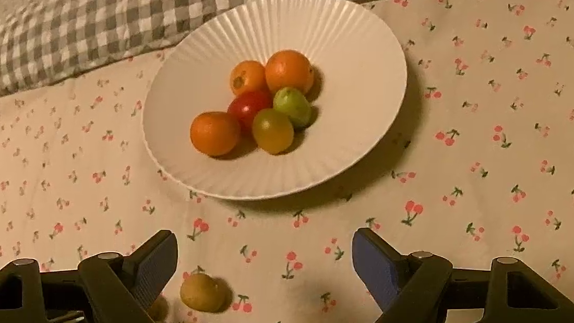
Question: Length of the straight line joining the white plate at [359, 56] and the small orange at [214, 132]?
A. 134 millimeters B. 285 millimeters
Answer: A. 134 millimeters

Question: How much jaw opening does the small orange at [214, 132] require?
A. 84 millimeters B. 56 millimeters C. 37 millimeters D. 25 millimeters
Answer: C. 37 millimeters

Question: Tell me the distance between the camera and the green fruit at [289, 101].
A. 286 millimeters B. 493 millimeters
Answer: A. 286 millimeters

